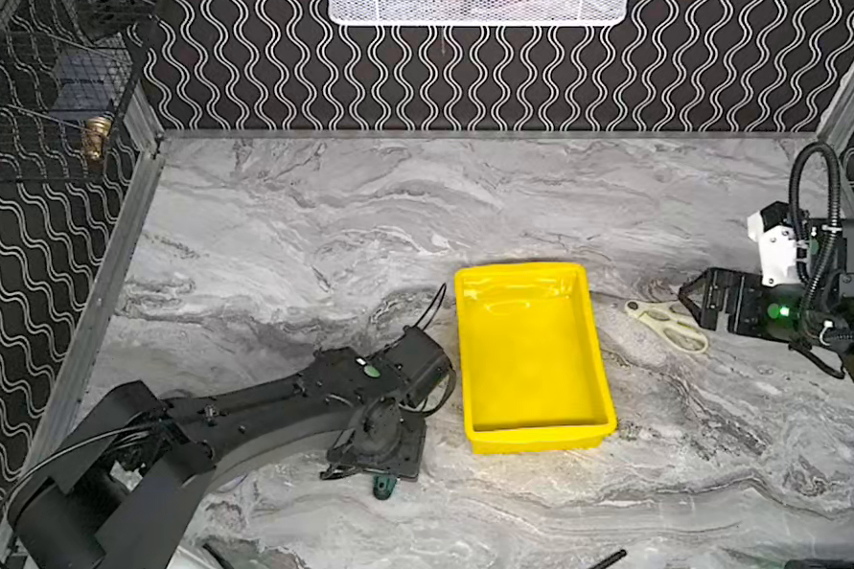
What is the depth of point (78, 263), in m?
1.051
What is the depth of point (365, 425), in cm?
63.9
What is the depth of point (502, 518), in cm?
83.9
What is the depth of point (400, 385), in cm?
70.3
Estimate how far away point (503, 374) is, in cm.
93.9
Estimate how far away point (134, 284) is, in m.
1.041
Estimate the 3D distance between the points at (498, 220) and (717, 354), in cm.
37.0
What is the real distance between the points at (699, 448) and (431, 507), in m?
0.340
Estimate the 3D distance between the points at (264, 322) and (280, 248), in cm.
12.9
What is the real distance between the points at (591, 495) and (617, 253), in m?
0.367
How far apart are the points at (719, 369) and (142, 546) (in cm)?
75.9
